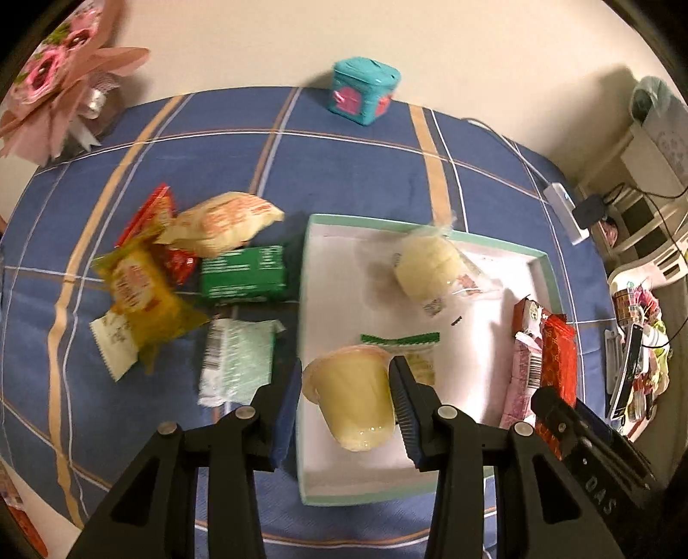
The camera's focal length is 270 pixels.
Can you see a teal box?
Yep.
